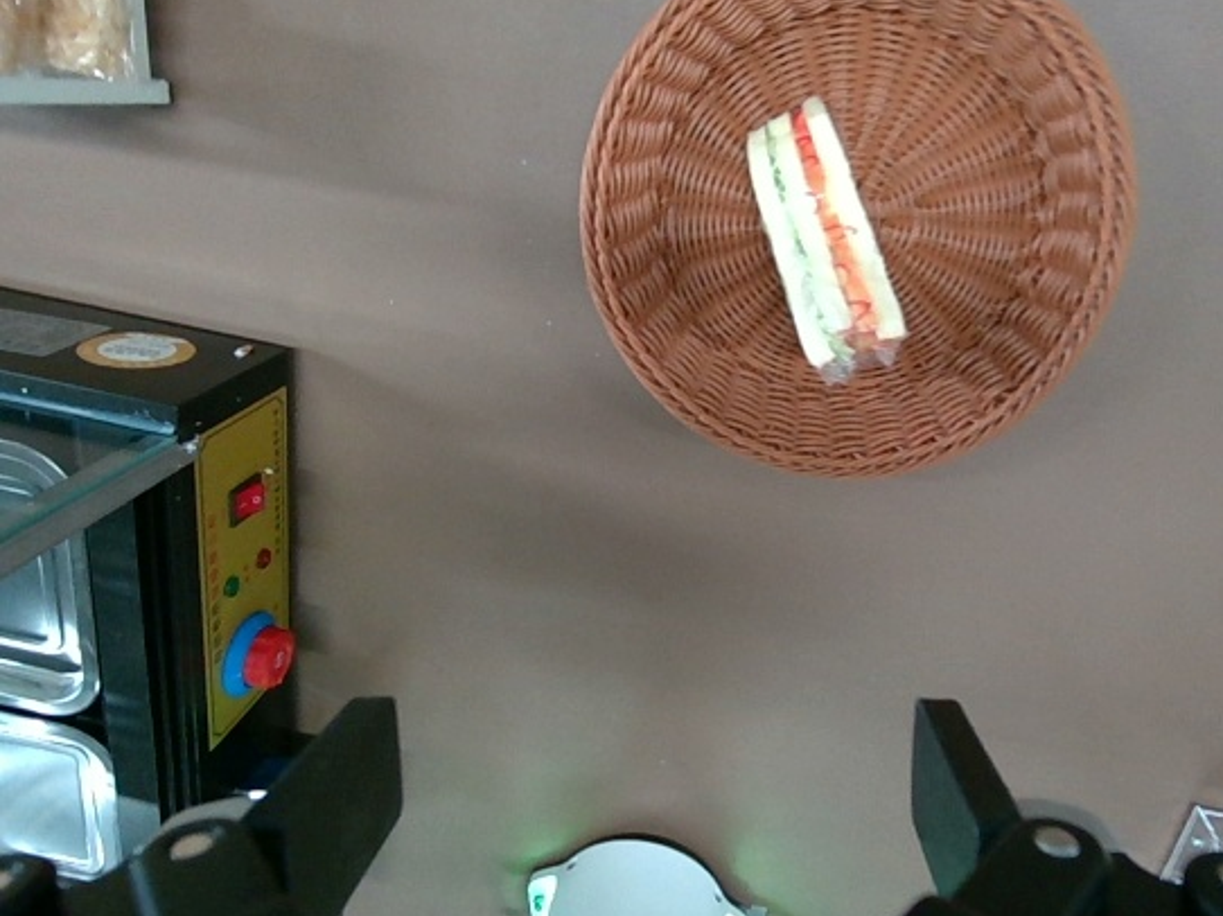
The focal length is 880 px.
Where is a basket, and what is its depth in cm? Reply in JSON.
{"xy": [971, 93], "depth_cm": 47.7}
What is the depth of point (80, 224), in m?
0.56
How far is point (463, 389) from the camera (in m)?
0.58
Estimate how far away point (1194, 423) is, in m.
0.55
